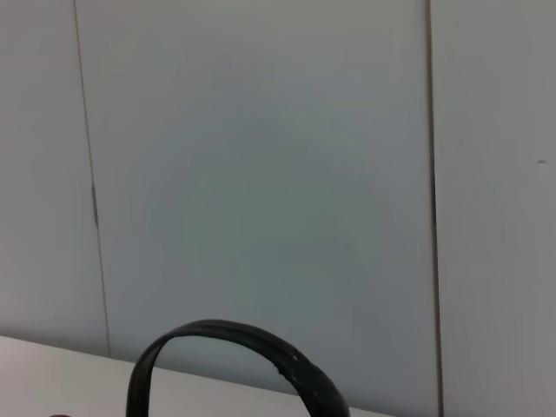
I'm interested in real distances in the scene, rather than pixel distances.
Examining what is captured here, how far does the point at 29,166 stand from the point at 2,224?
10.2 centimetres

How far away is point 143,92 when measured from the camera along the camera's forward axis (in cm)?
56.4

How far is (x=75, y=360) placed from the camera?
0.62m

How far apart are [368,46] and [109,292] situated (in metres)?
0.41

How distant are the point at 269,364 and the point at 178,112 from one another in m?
0.28

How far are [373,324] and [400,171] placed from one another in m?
0.14

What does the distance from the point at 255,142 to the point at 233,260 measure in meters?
0.12

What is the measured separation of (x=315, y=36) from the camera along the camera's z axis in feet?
1.52

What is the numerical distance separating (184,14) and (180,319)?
1.057ft

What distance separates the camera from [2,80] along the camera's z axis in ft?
2.18

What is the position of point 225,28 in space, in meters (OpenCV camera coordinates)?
(-0.056, -0.173, 0.505)

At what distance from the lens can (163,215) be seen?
577mm

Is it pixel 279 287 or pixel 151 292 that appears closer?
pixel 279 287

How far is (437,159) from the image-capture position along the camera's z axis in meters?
0.43

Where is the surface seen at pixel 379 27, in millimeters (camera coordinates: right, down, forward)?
(78, -150, 435)

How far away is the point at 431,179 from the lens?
43.2 cm

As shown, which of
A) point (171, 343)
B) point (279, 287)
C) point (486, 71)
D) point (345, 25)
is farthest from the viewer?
point (171, 343)

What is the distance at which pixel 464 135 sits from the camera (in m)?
0.41

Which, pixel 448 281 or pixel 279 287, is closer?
pixel 448 281

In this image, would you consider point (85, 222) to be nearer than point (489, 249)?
No

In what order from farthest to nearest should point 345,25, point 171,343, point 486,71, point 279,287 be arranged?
point 171,343, point 279,287, point 345,25, point 486,71

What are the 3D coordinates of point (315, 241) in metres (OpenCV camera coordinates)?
(0.030, 0.030, 0.493)

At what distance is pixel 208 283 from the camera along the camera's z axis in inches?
22.12
